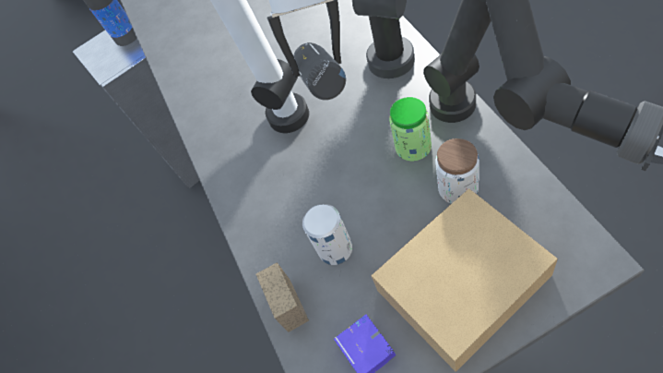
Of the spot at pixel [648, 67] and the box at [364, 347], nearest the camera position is the box at [364, 347].
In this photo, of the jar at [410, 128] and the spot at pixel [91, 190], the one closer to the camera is the jar at [410, 128].
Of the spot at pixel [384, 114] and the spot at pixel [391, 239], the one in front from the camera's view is the spot at pixel [391, 239].
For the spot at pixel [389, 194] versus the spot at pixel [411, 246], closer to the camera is the spot at pixel [411, 246].
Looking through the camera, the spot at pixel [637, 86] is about 211 centimeters away.
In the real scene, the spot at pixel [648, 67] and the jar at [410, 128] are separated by 169 centimeters, point to point.
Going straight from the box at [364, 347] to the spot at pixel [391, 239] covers 21 centimeters.
